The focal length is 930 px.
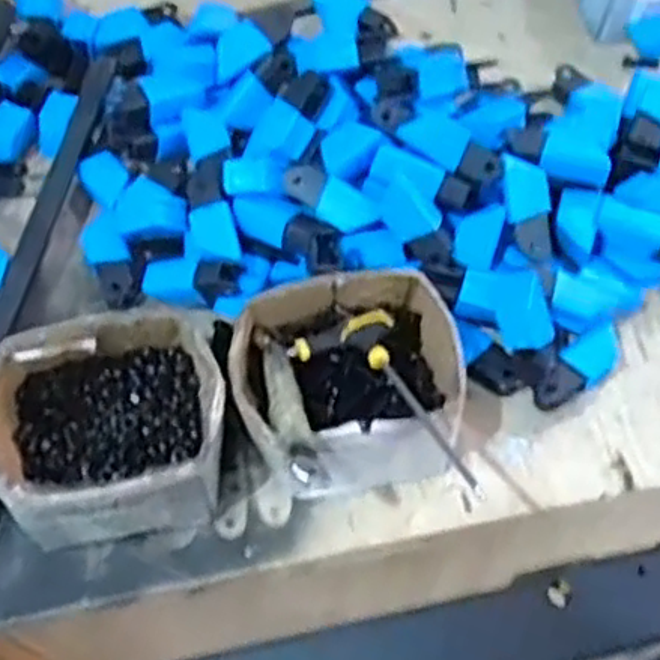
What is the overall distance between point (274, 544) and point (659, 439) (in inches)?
11.87

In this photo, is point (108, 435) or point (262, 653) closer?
point (262, 653)

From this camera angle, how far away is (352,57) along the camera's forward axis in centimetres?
77.4

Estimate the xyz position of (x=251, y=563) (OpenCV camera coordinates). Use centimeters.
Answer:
(-5.5, 16.5, 65.8)

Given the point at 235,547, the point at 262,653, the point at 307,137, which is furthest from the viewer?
the point at 307,137

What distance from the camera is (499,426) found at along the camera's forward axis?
2.336ft

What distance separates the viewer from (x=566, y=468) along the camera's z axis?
27.46 inches

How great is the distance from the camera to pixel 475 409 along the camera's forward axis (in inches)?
28.25

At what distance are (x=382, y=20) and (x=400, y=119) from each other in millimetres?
185

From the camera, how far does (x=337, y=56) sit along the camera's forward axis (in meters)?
0.774

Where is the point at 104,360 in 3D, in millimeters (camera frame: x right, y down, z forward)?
(-170, 23, 699)

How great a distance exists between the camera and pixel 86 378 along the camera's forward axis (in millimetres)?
696

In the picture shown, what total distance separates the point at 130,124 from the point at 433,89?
25.8cm

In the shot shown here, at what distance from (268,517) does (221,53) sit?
1.314ft

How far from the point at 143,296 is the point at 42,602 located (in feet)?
0.793

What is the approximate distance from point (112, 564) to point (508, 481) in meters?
0.293

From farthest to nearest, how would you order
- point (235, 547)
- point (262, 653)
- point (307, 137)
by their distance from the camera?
point (307, 137) > point (235, 547) > point (262, 653)

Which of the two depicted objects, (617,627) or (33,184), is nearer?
(617,627)

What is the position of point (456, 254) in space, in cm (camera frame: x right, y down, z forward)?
(9.9, -5.9, 72.8)

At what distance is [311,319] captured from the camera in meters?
0.704

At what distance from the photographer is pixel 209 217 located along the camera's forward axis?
0.736 metres

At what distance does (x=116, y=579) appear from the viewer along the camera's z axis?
65.5 cm

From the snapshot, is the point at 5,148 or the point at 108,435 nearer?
the point at 108,435
